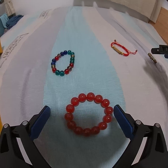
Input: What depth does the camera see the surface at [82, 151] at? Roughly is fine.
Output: 4 in
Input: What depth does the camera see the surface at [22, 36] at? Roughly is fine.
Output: 10 in
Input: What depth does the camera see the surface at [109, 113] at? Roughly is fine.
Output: 5 in
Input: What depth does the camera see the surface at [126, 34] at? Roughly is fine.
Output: 12 in
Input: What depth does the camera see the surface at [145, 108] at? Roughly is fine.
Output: 5 in
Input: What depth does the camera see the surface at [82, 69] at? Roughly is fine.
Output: 6 in
